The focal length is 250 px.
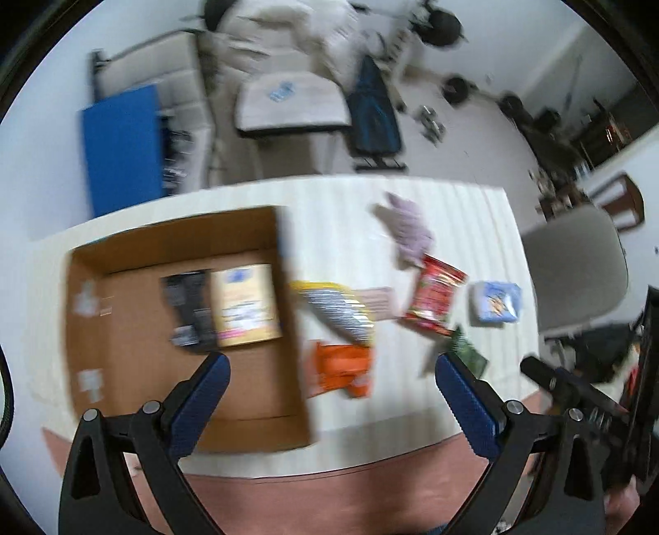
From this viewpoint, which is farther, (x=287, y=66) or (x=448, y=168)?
(x=448, y=168)

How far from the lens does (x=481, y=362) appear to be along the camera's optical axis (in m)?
0.354

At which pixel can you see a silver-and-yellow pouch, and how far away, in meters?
[337, 309], 0.328 meters

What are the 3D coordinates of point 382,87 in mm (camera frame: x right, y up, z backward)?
(314, 1177, -1208)

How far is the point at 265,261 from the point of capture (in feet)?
1.149

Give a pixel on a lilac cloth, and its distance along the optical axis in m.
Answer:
[407, 229], 0.372 m

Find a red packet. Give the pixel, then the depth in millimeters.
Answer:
[433, 299], 355 millimeters

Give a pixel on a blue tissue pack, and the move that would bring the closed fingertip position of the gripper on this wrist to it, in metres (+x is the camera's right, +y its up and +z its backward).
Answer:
[496,303], offset (0.285, -0.008, -0.235)

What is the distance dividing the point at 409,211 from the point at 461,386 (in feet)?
1.071

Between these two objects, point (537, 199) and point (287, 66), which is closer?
point (287, 66)

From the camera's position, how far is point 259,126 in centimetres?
76.0

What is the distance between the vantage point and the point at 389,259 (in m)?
0.387

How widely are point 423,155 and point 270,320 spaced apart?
4.835 feet

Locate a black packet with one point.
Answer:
[188,309]

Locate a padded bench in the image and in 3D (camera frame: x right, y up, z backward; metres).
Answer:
[288, 103], at (-0.164, 0.675, -0.795)

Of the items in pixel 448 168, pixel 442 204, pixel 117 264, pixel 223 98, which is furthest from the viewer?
pixel 448 168

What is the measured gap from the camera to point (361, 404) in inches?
13.18

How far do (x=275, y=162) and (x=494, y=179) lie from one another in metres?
1.475

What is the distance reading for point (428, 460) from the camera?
1.070ft

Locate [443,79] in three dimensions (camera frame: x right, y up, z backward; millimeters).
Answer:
(1009, 1783, -1564)

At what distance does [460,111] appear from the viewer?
1548 millimetres

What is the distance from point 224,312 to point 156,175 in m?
0.622

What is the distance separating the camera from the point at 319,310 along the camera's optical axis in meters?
0.332
